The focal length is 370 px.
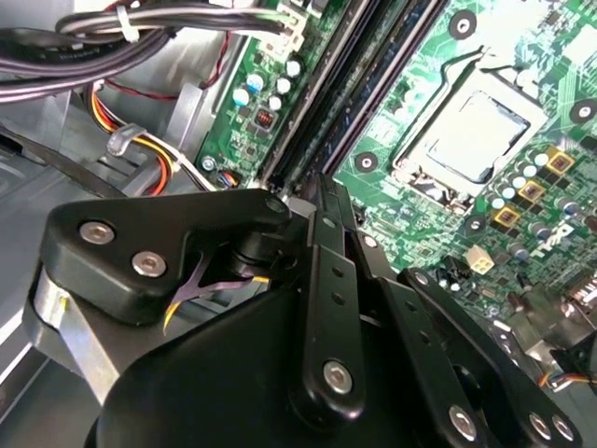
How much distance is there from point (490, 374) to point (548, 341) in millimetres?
161

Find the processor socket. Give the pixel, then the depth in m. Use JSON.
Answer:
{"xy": [476, 135], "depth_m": 0.180}

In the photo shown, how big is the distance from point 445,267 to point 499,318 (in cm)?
6.3

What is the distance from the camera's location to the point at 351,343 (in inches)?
2.88

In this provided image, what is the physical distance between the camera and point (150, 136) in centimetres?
18.1

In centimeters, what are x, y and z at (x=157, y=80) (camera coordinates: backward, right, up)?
(-19.6, -7.5, 7.5)

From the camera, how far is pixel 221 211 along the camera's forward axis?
0.102 m

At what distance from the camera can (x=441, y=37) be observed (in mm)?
163

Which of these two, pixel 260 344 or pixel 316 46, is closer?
pixel 260 344

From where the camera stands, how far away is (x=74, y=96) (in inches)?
6.61

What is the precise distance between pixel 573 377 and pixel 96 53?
274 mm

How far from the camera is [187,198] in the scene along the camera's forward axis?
99 mm

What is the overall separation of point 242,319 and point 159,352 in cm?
1.8

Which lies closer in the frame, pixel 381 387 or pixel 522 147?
pixel 381 387

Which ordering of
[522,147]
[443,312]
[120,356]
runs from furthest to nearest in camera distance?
[522,147], [443,312], [120,356]

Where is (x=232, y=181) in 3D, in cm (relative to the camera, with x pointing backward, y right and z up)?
(-20.2, -3.5, 2.2)

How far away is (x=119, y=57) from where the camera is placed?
5.04 inches

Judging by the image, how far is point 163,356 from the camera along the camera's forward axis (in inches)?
2.43
